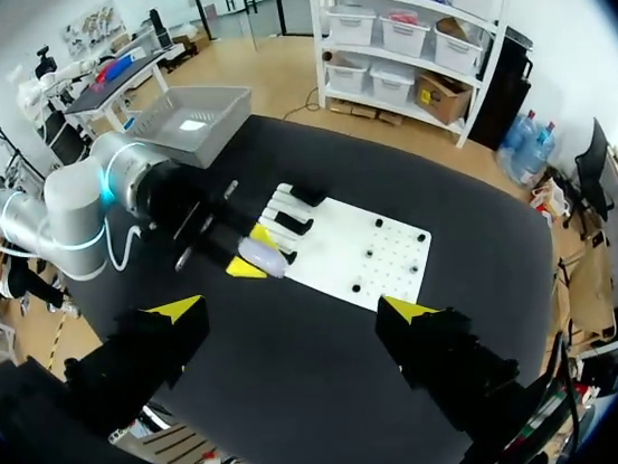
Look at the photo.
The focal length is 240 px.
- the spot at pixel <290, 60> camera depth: 2.19 meters
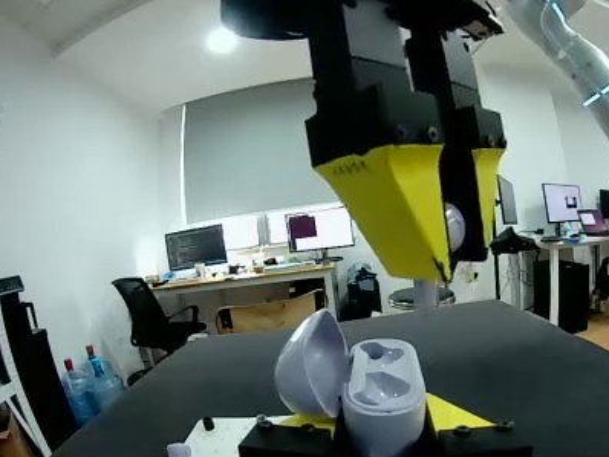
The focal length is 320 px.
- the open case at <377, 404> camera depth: 0.07 meters
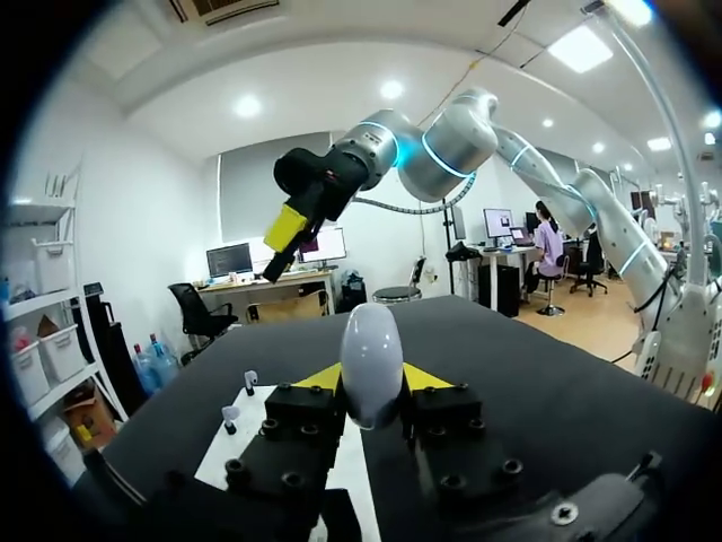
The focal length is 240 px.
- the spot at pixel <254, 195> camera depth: 2.69 meters
